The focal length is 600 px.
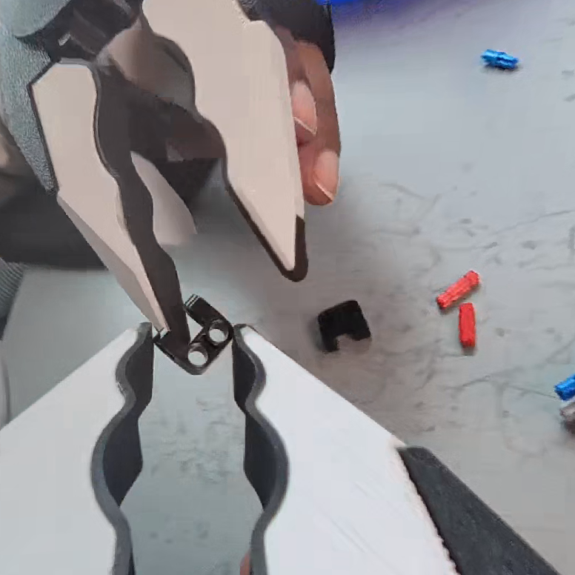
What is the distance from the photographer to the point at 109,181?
0.590ft

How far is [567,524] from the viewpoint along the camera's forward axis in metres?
0.152

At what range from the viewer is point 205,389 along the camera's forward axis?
0.765ft

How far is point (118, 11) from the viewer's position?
0.201 m

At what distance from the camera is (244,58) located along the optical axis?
16.5 centimetres

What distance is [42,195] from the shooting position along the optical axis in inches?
14.92

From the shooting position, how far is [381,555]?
75mm

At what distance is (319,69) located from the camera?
0.682 ft
